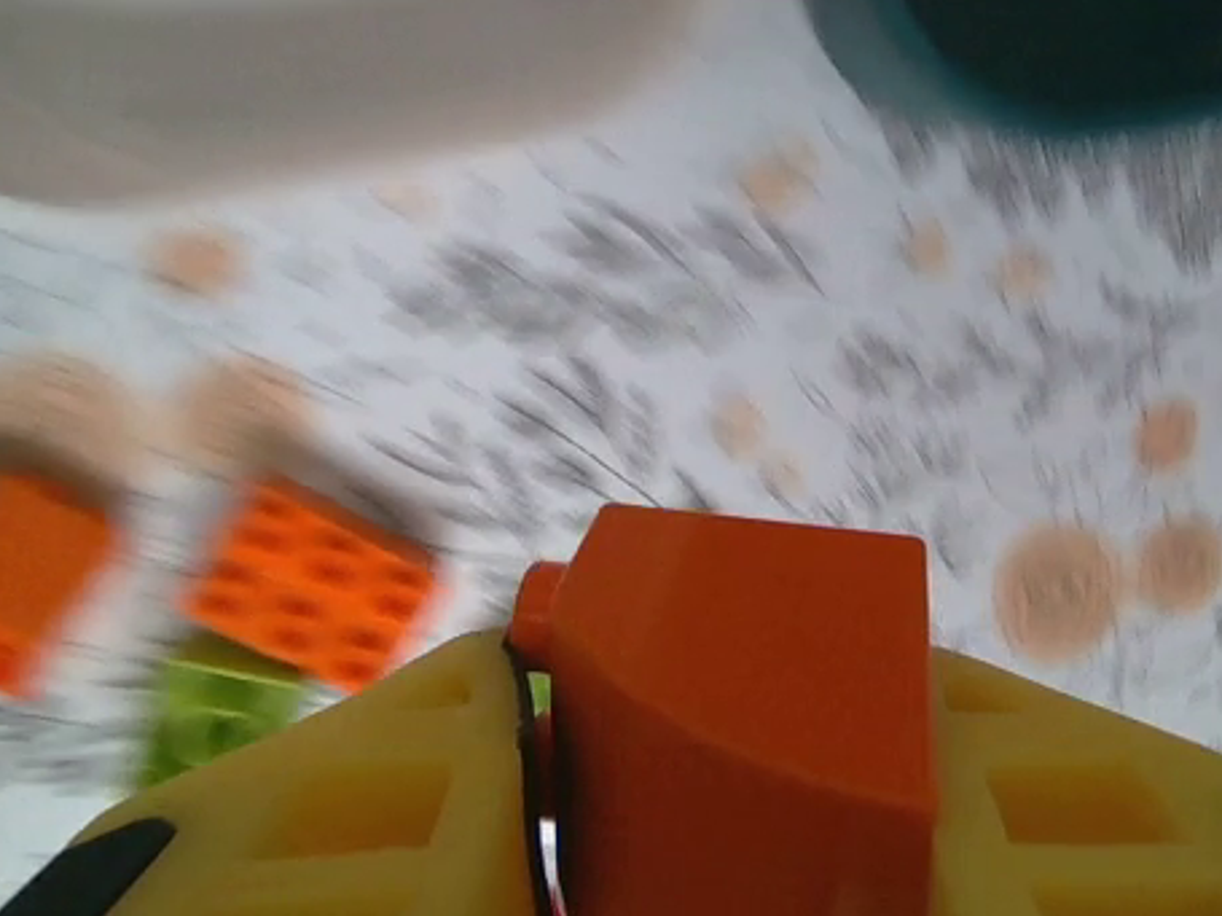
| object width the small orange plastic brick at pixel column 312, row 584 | 4 centimetres |
